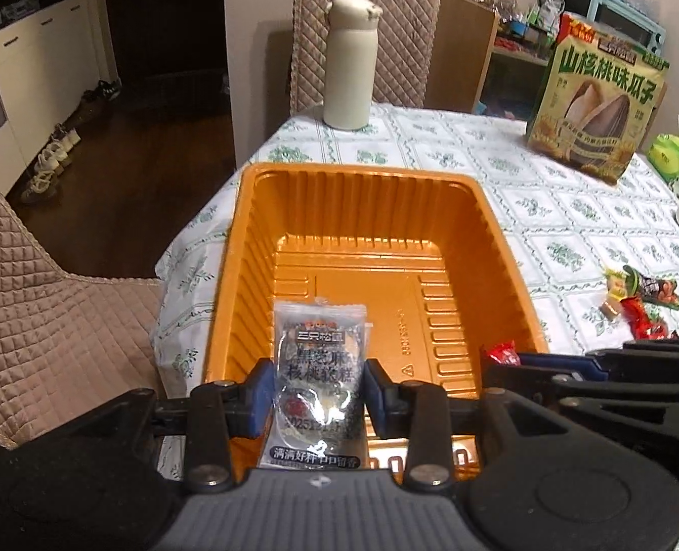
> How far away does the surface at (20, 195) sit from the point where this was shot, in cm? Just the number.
140.4
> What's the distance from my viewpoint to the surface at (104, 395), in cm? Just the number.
53.2
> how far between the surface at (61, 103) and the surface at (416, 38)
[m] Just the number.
2.136
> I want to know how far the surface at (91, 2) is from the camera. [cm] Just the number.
169.2
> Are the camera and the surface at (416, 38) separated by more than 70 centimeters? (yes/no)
yes
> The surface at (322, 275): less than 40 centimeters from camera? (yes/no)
yes
